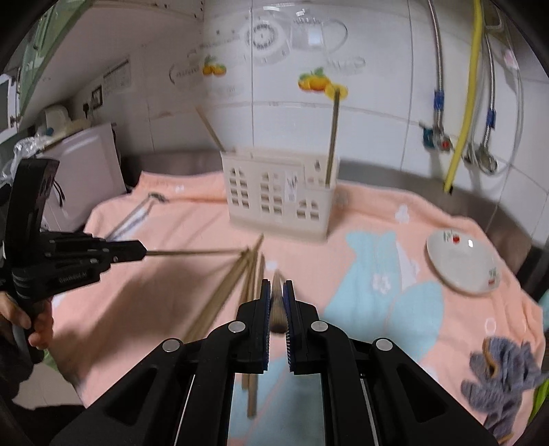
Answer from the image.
true distance the spot at (353,208) to the spot at (300,103) (millimeters) = 248
depth to the spot at (255,339) (millimeters) = 75
larger camera distance the spot at (353,208) or the spot at (149,156) = spot at (149,156)
the spot at (172,67) distance to camera (millimeters) = 366
camera-to-spot at (175,323) distance (millimeters) = 230
which nearer the spot at (300,103) vs the spot at (132,292) = spot at (132,292)
dist the spot at (175,323) to the spot at (172,67) (millimeters) = 567
